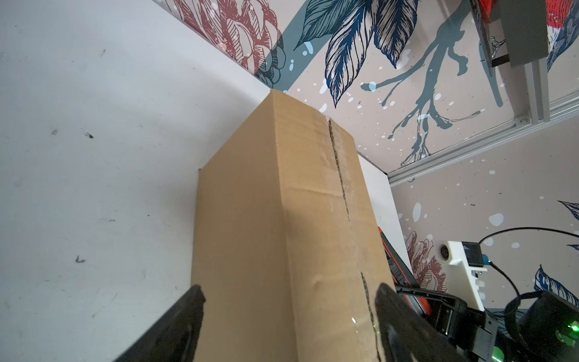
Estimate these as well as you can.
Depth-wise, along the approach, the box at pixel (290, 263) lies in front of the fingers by 2.6 cm.
